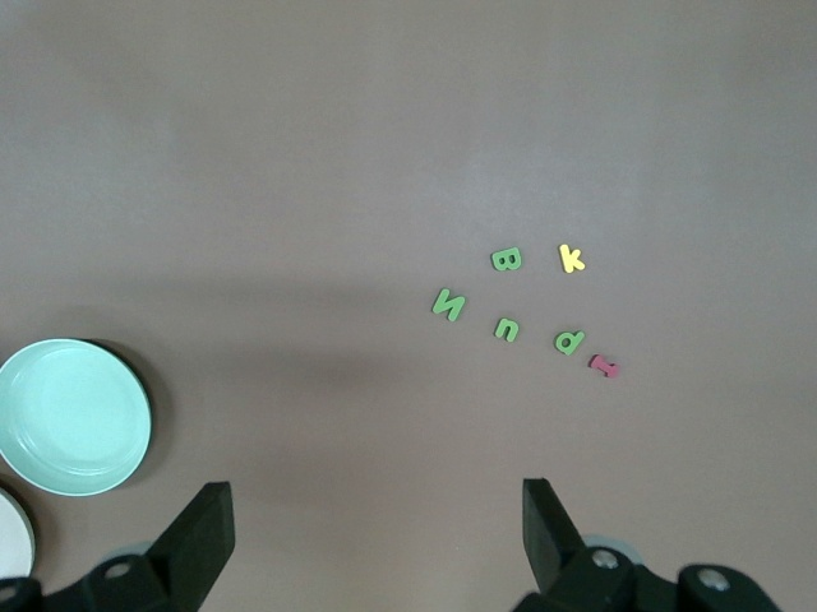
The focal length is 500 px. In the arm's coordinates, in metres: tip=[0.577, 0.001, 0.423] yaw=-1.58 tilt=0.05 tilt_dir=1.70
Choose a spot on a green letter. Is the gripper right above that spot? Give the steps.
Green letter: pixel (443, 305)
Spot straight below the gripper: (417, 313)
Offset right in the picture ≈ 0.031 m
Offset up in the picture ≈ 0.010 m
Picture right, in the arm's axes = (cos(yaw), sin(yaw)) = (cos(-1.58), sin(-1.58)) = (-0.009, -1.000)
Picture up, in the arm's axes = (-sin(yaw), cos(yaw)) = (1.000, -0.009)
Move = offset right * picture right + offset up * picture up = 0.031 * (-0.009, -1.000) + 0.010 * (1.000, -0.009) = (0.010, -0.031) m
Target = tip + move = (0.577, 0.001) + (0.010, -0.031) = (0.587, -0.030) m
Length of the move = sqrt(0.010^2 + (-0.031)^2) = 0.033 m
Lined up (within 0.02 m)? 0.033 >= 0.02, so no
